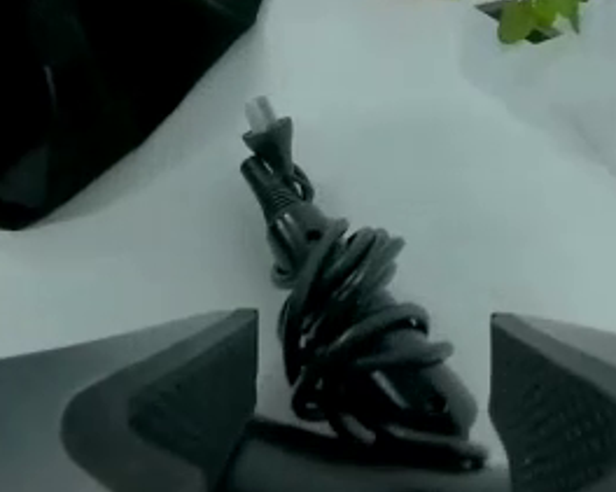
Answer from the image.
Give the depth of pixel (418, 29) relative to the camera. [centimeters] Somewhere near 31.5 cm.
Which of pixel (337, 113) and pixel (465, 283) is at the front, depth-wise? That would be pixel (465, 283).
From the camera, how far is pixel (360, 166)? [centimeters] I'd say 22.7 cm.
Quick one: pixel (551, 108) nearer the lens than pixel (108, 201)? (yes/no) no
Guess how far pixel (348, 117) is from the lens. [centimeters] I'd say 24.7 cm.
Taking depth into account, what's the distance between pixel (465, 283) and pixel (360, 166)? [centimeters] I'd say 9.9 cm.
